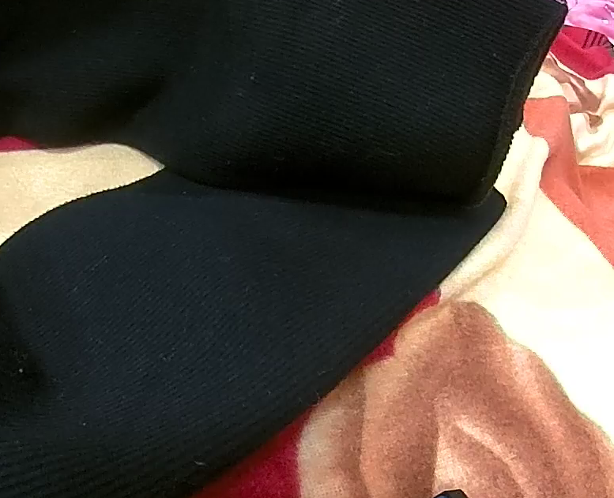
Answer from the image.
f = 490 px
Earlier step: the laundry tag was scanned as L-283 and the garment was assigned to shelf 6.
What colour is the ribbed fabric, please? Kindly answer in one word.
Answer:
Black
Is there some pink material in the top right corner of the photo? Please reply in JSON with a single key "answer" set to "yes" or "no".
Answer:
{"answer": "yes"}
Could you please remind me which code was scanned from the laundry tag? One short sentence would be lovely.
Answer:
The laundry tag was scanned as L-283.
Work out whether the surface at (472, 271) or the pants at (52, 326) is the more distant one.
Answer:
the surface at (472, 271)
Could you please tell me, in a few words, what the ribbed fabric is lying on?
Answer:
A patterned blanket
